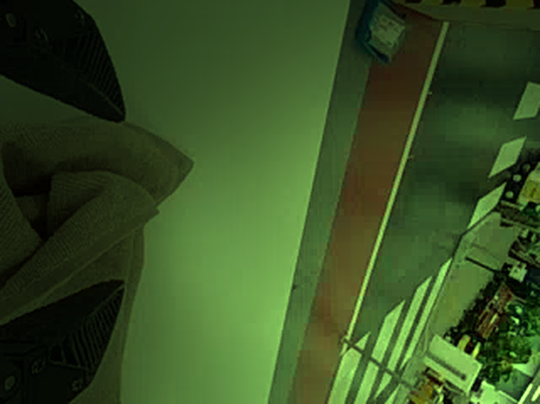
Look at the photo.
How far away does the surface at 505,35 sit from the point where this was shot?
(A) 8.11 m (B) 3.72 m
(B)
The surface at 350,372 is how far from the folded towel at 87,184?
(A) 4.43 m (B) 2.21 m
(A)
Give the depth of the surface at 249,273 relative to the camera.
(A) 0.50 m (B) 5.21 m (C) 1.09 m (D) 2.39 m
(A)
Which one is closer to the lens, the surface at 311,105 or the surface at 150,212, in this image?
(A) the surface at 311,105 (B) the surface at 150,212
(B)
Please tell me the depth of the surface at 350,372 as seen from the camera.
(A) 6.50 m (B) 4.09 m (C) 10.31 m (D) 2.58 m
(B)
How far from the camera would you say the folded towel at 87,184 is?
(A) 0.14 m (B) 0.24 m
(B)
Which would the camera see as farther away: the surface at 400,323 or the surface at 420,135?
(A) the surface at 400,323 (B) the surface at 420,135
(A)
